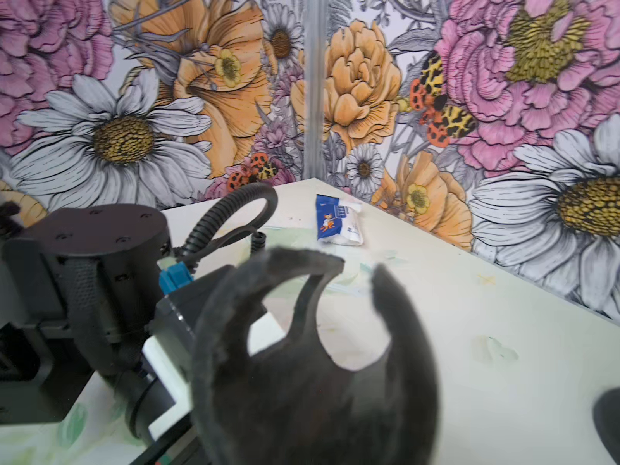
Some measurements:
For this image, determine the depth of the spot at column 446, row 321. 0.322 m
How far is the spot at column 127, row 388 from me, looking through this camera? 0.159 m
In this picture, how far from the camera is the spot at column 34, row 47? 0.426 m
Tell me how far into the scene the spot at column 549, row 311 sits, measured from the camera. 0.336 m
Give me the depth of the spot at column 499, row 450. 0.203 m
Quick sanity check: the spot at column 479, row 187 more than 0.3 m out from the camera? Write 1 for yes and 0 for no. 1
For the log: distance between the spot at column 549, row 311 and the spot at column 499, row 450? 0.230 m
